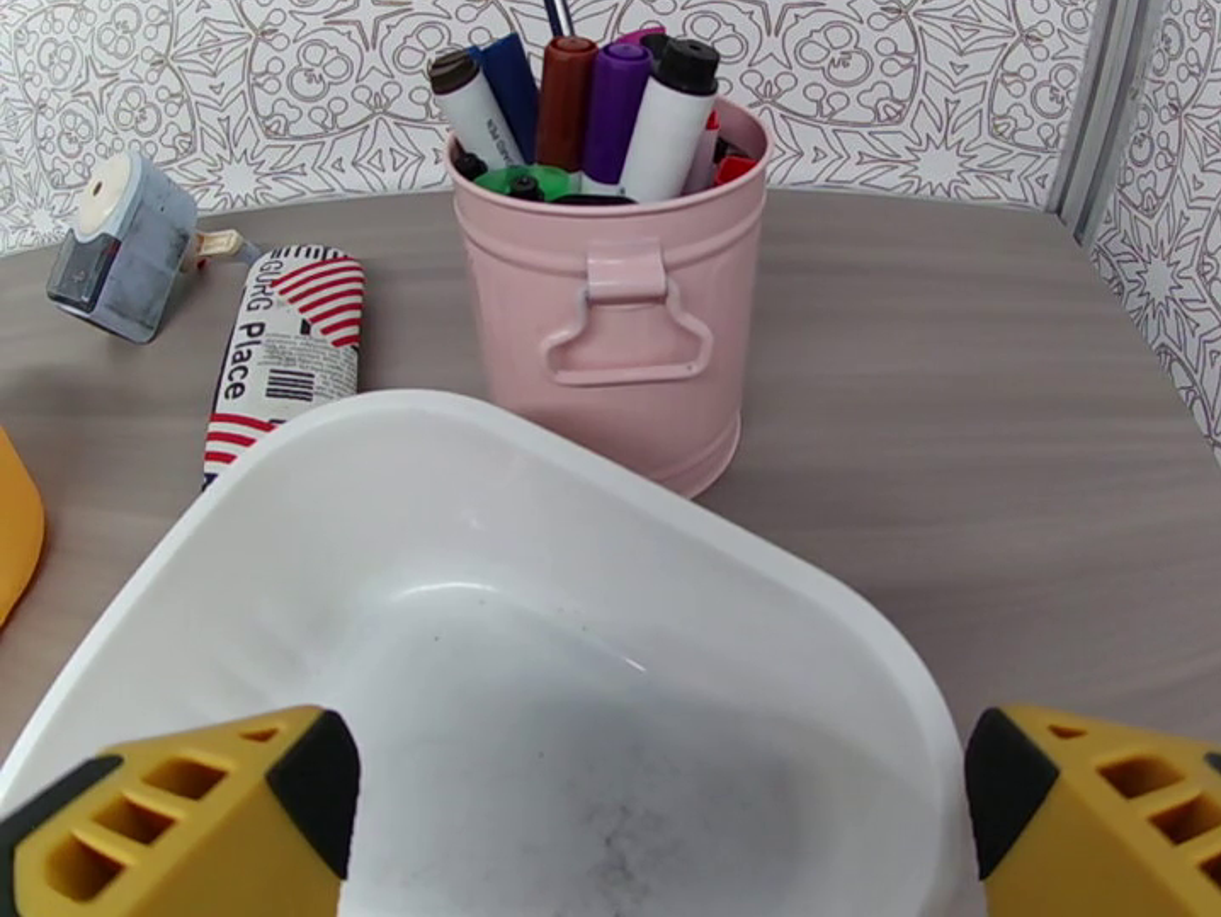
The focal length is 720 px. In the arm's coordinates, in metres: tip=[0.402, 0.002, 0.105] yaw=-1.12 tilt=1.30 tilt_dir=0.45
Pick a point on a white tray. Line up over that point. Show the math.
White tray: pixel (616, 710)
Going straight down, the gripper lands at: (684, 872)
Error right in the image: about -0.019 m
Error up in the image: about 0.046 m
Image right, in the arm's axes = (cos(yaw), sin(yaw)) = (cos(-1.12), sin(-1.12)) = (0.436, -0.900)
Image up, in the arm's axes = (-sin(yaw), cos(yaw)) = (0.900, 0.436)
Move = error right * image right + error up * image up = -0.019 * (0.436, -0.900) + 0.046 * (0.900, 0.436) = (0.033, 0.037) m
Goal = tip + move = (0.402, 0.002) + (0.033, 0.037) = (0.435, 0.039) m
Length of the move = sqrt(0.033^2 + 0.037^2) = 0.050 m
Lined up before moving (within 0.02 m)? 0.050 >= 0.02, so no
